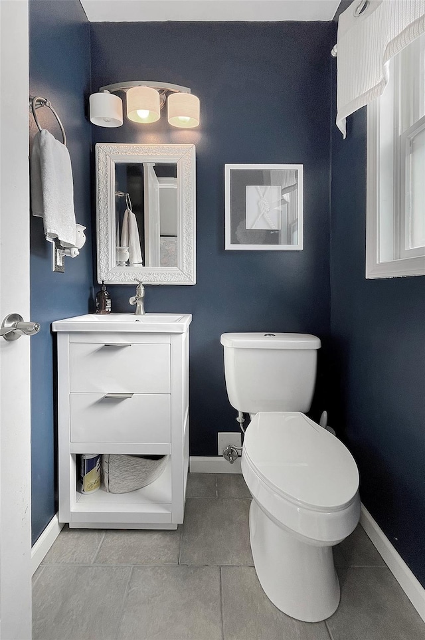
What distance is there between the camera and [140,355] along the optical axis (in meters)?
1.43

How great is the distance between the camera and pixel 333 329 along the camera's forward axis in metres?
1.91

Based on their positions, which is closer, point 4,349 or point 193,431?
point 4,349

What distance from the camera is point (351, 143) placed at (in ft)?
5.33

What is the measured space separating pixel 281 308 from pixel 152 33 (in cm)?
156

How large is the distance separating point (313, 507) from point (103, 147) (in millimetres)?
1847

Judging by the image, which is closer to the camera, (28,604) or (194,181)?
(28,604)

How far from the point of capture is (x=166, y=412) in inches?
57.0

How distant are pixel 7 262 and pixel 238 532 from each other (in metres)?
1.34

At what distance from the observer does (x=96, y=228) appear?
6.23 ft

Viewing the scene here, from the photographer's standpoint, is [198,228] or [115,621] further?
[198,228]

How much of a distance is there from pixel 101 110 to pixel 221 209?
2.41 feet

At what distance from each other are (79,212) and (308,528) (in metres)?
1.60

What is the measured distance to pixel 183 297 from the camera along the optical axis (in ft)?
6.33

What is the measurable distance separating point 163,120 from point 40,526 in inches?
75.0

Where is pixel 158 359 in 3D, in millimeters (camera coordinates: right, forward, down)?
(-213, 1434, 154)

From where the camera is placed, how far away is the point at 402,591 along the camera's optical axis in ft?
3.87

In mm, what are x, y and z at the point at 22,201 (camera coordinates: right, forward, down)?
(-391, 749, -243)

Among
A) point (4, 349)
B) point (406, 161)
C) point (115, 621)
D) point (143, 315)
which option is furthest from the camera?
point (143, 315)

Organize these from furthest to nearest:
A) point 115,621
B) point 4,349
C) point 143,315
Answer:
point 143,315, point 115,621, point 4,349

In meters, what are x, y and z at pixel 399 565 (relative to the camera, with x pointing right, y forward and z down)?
(0.63, 1.22, 0.82)

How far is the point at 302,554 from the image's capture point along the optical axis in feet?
3.68

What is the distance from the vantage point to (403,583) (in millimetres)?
1186
